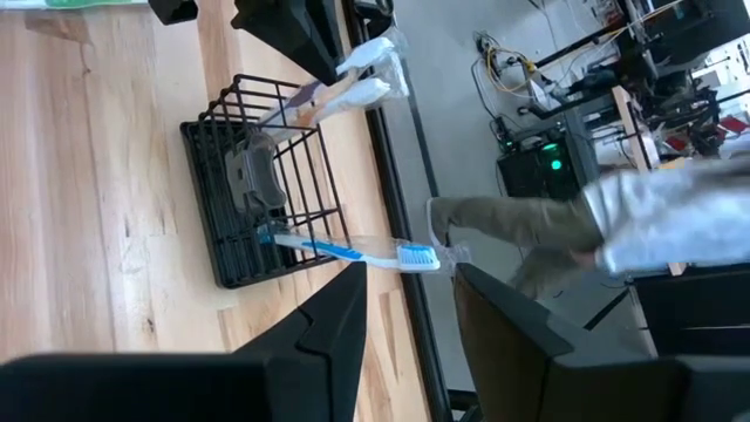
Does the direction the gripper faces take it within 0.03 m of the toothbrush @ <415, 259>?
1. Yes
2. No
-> 2
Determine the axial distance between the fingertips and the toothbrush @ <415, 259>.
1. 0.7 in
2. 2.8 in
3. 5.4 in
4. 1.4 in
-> 3
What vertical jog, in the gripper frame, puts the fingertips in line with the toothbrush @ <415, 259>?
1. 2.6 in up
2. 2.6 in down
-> 2
